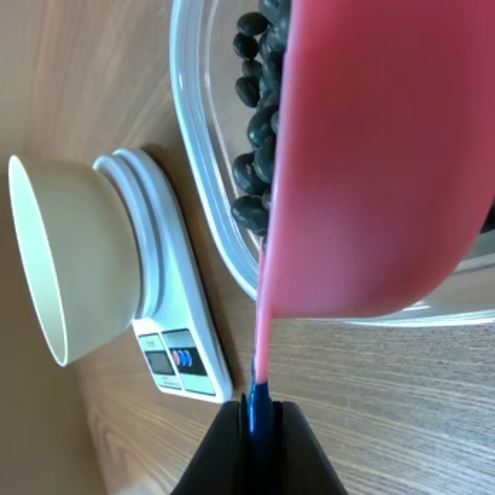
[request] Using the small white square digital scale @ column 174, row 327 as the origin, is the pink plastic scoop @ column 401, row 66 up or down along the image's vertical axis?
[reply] up
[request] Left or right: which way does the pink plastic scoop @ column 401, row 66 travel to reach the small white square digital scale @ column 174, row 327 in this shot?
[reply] left
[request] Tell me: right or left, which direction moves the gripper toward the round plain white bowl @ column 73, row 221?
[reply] left
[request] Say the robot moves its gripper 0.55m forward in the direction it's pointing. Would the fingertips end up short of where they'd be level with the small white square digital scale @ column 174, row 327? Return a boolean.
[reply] false
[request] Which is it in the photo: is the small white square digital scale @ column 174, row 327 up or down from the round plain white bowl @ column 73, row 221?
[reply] down
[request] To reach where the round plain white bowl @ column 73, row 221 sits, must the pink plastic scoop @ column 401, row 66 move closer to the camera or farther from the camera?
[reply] farther
